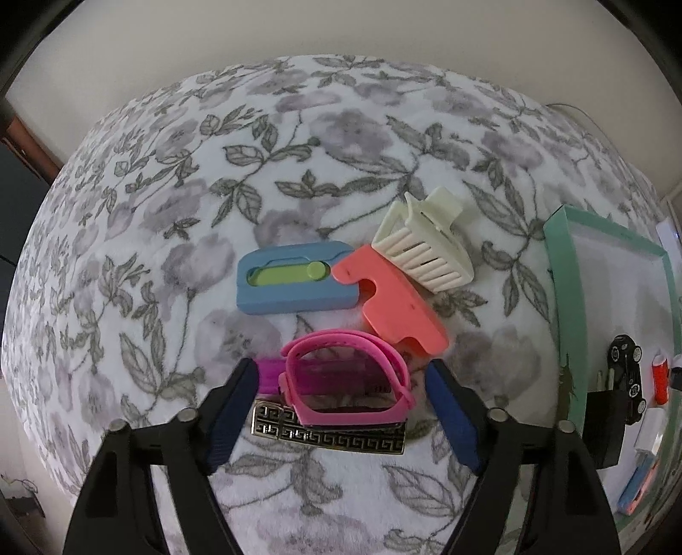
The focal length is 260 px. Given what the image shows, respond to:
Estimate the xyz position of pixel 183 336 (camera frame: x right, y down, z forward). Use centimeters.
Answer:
(-10.5, 2.9, 15.3)

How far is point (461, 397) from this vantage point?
0.081 meters

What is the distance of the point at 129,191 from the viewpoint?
205 millimetres

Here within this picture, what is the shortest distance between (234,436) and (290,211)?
14.3 centimetres

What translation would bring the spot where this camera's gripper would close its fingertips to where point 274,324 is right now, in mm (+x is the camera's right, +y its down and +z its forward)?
(-39, -16, 20)

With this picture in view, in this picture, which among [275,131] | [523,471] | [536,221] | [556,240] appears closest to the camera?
[523,471]

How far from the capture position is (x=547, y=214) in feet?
0.522

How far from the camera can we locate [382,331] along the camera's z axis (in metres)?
0.126

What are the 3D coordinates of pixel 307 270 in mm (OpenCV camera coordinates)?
(-18, -12, 141)

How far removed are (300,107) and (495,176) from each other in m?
0.192

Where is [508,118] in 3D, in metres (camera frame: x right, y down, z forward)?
(0.185, -0.193, 0.195)

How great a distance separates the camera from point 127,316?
16.0cm

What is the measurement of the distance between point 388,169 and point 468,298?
0.109 metres

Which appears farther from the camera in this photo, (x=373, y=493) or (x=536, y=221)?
(x=536, y=221)

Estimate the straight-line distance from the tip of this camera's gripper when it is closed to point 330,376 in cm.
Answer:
0.9

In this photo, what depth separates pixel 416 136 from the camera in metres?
0.187

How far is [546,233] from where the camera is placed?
5.90 inches

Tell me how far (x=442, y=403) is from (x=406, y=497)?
0.263 feet

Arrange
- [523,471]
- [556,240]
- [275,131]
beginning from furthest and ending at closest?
[275,131] > [556,240] > [523,471]

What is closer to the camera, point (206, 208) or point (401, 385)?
point (401, 385)

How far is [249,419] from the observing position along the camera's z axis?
0.135 meters

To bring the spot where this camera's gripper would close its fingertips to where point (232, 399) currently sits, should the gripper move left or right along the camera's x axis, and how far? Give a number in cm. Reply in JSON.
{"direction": "left", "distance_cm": 3.8}

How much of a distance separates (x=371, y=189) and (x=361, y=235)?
3.8 cm

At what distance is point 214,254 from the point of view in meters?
0.169

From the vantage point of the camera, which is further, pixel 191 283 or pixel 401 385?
pixel 191 283

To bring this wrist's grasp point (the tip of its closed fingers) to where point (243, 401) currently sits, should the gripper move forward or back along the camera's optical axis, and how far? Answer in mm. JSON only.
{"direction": "back", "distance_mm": 40}

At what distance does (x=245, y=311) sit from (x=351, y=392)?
0.075 metres
